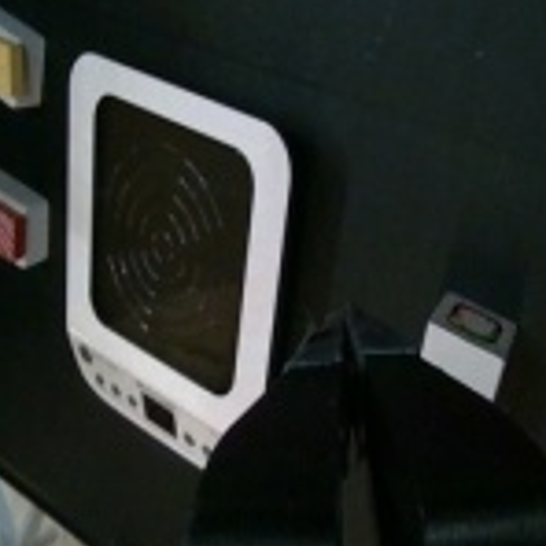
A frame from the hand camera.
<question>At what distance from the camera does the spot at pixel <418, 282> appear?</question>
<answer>29.3cm, roughly.</answer>
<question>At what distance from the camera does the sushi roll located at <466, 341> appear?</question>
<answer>About 25.1cm.</answer>
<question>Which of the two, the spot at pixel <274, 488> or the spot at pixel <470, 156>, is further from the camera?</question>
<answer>The spot at pixel <470, 156>, I'd say.</answer>
